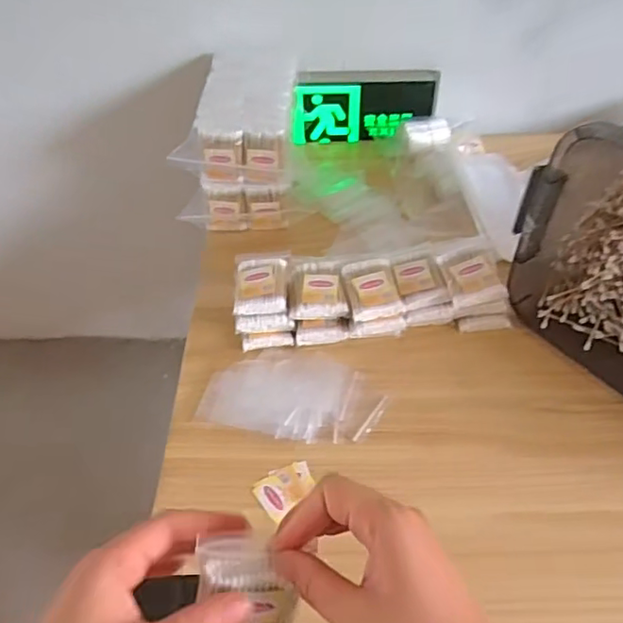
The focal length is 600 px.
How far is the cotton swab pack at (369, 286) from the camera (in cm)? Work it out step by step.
Edges: (365, 260), (379, 319)
Real size ≈ 6.9 cm
Apparent size = sqrt((379 - 365)^2 + (319 - 260)^2) = 61 px
Distance = focal length * real size / apparent size = 600 * 6.9 / 61 = 67.9 cm
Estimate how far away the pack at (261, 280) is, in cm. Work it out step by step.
Edges: (261, 253), (261, 314)
Real size ≈ 7.1 cm
Apparent size = 314 - 253 = 61 px
Distance = focal length * real size / apparent size = 600 * 7.1 / 61 = 69.8 cm
